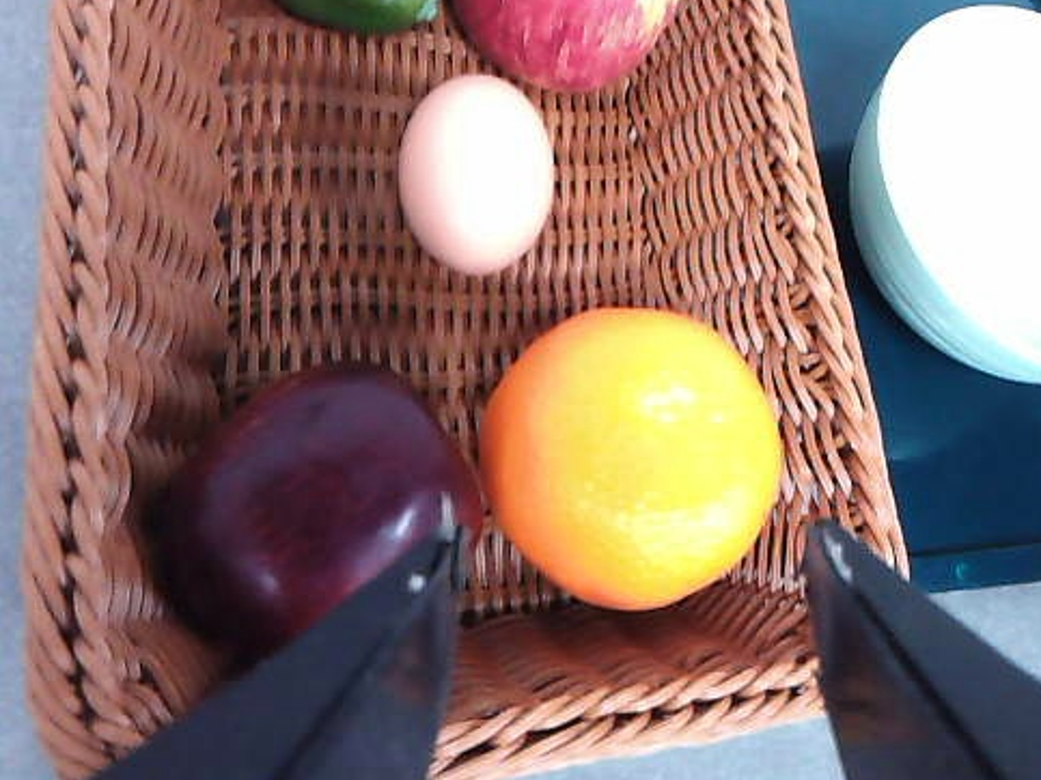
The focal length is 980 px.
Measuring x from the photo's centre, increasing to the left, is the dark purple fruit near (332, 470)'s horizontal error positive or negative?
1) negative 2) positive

2

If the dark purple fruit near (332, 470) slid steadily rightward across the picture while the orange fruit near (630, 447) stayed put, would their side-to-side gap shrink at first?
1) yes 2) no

1

